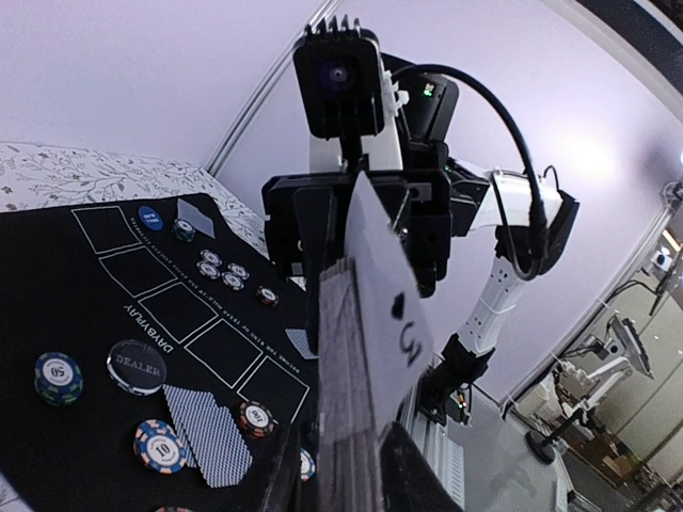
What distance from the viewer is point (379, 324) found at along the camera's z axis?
0.083 m

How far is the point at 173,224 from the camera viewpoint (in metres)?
0.558

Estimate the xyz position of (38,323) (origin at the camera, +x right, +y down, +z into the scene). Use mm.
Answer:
(-272, 66, 249)

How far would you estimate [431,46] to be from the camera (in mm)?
794

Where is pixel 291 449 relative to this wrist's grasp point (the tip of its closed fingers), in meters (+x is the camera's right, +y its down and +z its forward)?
(-0.012, -0.003, -0.013)

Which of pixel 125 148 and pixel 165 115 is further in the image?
pixel 165 115

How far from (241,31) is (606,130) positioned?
903 mm

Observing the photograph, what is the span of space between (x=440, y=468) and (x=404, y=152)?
0.464 metres

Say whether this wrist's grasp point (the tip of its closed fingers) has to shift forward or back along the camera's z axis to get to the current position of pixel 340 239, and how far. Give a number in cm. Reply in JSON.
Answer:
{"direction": "forward", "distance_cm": 6.0}

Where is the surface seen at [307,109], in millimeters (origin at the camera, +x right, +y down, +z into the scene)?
(-13, -63, 152)

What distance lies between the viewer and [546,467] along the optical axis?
684 mm

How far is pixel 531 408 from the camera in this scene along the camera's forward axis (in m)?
0.895

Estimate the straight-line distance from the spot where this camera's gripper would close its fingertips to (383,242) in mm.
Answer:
55

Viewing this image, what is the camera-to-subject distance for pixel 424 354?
67 mm

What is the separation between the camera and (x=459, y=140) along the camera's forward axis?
2.642 ft

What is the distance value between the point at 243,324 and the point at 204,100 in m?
0.568

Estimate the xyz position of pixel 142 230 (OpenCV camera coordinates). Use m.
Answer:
(-0.290, -0.031, 0.486)

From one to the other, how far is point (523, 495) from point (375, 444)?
70.2 centimetres

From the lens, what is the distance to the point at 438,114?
243 mm

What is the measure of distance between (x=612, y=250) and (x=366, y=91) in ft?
2.902

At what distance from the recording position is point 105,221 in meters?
0.420

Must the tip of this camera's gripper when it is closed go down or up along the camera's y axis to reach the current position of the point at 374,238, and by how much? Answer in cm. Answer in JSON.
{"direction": "up", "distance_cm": 5.5}

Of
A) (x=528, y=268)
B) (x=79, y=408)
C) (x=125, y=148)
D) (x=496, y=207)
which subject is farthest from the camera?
(x=125, y=148)

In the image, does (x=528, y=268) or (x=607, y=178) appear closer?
(x=528, y=268)

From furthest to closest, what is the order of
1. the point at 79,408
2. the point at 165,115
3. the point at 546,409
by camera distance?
the point at 546,409
the point at 165,115
the point at 79,408

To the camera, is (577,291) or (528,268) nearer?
(528,268)

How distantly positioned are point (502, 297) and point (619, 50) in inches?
30.69
